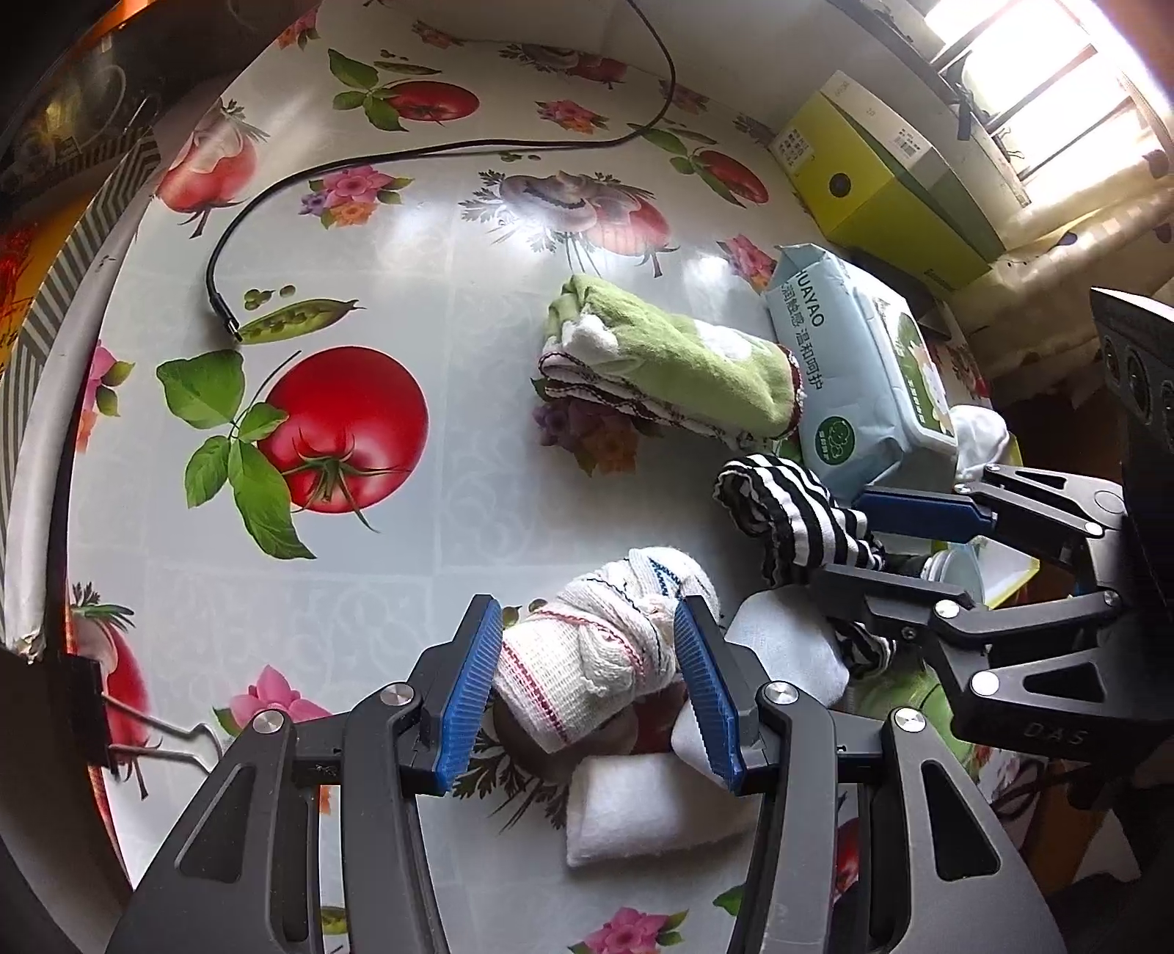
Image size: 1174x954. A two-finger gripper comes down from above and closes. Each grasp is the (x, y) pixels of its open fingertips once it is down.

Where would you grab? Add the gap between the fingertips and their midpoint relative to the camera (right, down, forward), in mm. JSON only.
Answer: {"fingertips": [[649, 447], [676, 307]], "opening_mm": 79, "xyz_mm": [35, -54, 192]}

